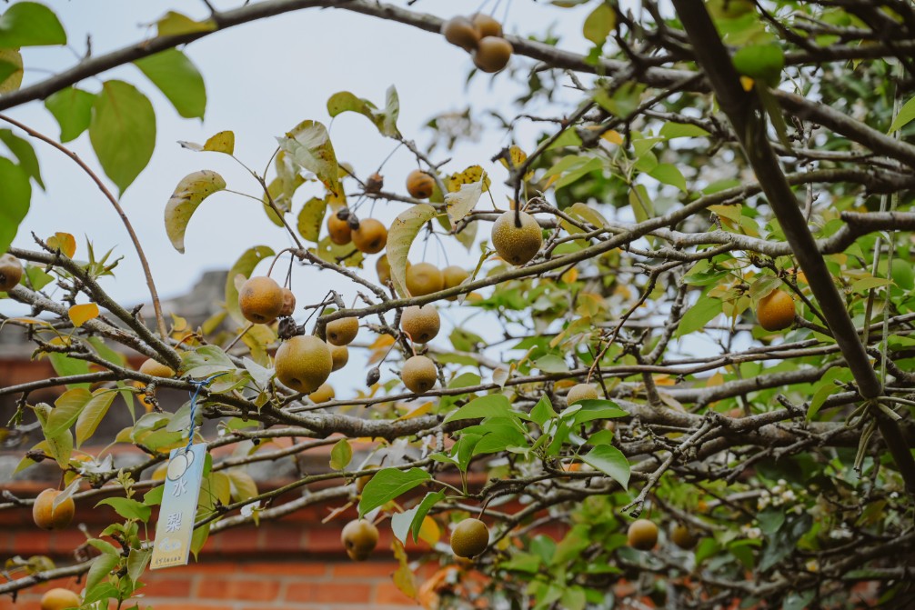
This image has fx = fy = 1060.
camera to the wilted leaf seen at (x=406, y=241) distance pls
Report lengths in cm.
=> ~104.5 cm
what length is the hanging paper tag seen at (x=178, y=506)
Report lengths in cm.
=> ~11.5 cm
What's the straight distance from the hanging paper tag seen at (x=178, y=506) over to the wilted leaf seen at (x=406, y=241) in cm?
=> ~33.1 cm
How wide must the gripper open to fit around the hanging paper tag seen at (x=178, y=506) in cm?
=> ~3.2 cm
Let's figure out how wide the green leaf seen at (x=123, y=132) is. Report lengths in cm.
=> ~4.9 cm
